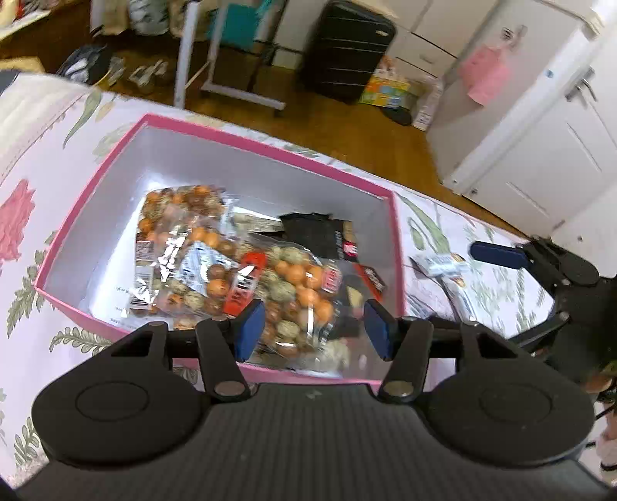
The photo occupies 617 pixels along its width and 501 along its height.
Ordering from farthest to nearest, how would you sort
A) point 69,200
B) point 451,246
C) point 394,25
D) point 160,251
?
point 394,25
point 451,246
point 69,200
point 160,251

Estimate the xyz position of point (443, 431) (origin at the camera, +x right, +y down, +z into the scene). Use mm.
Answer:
(26, 39, 43)

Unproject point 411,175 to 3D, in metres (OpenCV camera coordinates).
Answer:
(0.483, -0.302, 1.323)

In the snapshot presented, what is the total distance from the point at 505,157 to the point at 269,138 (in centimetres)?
123.6

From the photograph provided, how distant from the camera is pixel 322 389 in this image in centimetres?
6.0

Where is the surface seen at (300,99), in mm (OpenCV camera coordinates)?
(-58, -689, 1319)

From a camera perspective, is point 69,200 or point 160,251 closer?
point 160,251

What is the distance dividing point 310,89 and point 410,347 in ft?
5.01

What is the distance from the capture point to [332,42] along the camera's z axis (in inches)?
44.57

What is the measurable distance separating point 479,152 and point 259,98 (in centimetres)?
103.3

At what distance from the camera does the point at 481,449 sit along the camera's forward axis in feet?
0.12

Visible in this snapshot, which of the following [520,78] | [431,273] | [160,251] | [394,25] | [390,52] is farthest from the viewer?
[390,52]

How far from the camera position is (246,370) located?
0.536ft

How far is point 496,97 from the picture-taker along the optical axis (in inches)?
40.64

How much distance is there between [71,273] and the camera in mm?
173

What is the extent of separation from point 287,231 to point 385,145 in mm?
1265

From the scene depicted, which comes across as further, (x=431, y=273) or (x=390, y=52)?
(x=390, y=52)

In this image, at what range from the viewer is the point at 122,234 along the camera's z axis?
0.27 m

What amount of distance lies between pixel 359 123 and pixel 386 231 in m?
1.26

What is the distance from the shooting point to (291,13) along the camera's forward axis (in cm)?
111.9

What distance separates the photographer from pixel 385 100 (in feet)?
4.98

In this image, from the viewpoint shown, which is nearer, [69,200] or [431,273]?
[69,200]

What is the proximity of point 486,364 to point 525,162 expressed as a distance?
4.997 feet
